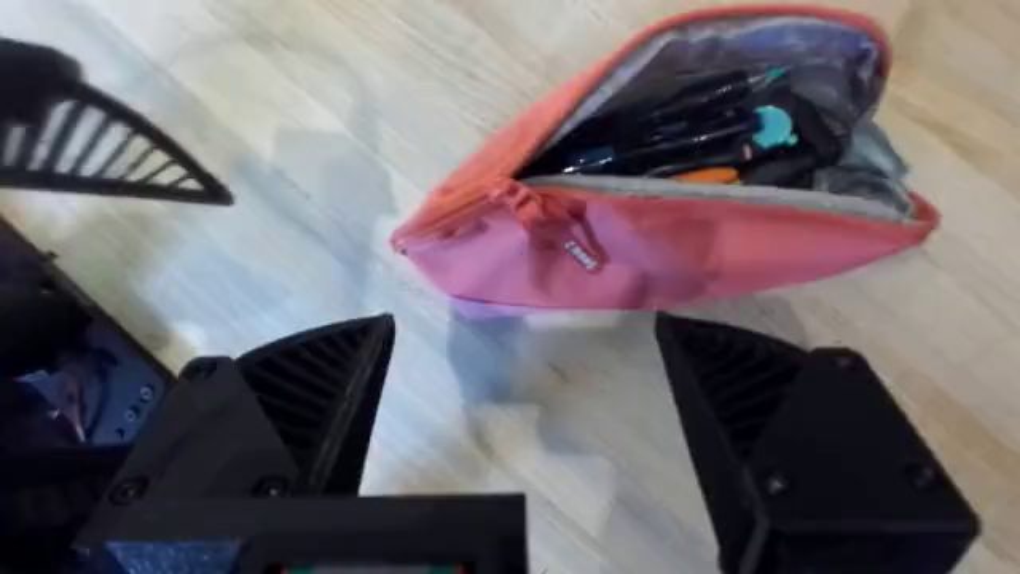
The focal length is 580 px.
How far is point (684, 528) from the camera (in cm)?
32.2
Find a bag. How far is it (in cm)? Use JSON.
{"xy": [579, 239], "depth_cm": 24.8}
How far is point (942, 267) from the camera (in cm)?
28.5
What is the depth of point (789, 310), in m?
0.300
